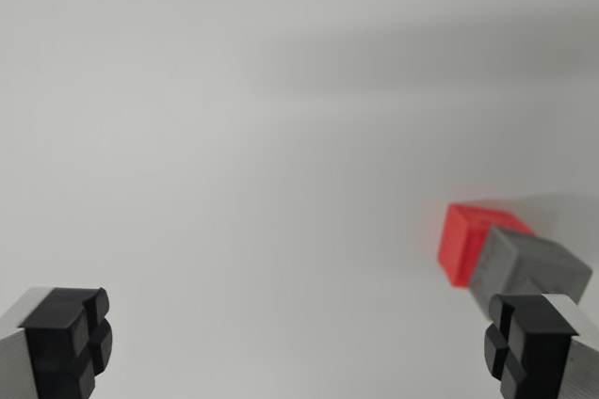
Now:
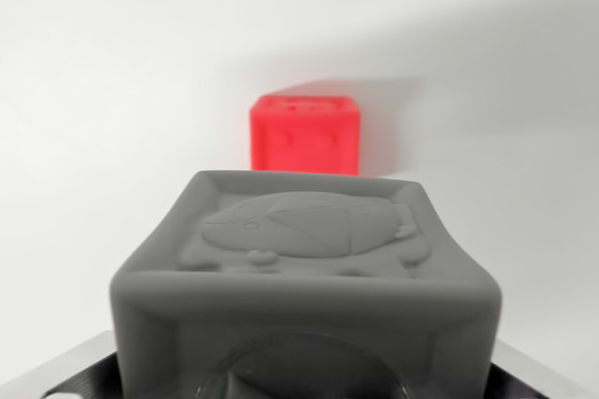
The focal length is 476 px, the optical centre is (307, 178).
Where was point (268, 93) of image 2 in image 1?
[455, 202]
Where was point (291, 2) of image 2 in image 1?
[483, 150]
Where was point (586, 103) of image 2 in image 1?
out of view
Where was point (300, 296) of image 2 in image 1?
out of view
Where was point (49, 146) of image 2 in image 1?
[303, 216]
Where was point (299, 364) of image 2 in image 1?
out of view
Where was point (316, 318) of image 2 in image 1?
out of view
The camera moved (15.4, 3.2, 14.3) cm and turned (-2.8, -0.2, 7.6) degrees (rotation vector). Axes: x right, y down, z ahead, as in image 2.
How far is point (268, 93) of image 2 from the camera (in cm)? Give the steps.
Same point in image 1: (455, 202)
Lens distortion: small
With the camera's turn undone = (455, 202) rotated by (2.8, 0.2, -7.6) degrees = (457, 159)
Parallax in x = 457 - 268 = 189 px
Pixels from centre = 457 - 307 = 150 px
Depth = (focal length * move right - pixels from centre * move ahead) / parallax = (476 * 15.4 - 150 * 14.3) / 189 = (7330.4 - 2145) / 189 = 5185.4 / 189 = 27.4 cm
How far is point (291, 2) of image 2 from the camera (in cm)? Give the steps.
Same point in image 1: (483, 150)
Lens distortion: small
With the camera's turn undone = (483, 150) rotated by (2.8, 0.2, -7.6) degrees = (479, 103)
Parallax in x = 479 - 291 = 188 px
Pixels from centre = 479 - 307 = 172 px
Depth = (focal length * move right - pixels from centre * move ahead) / parallax = (476 * 15.4 - 172 * 14.3) / 188 = (7330.4 - 2459.6) / 188 = 4870.8 / 188 = 25.9 cm
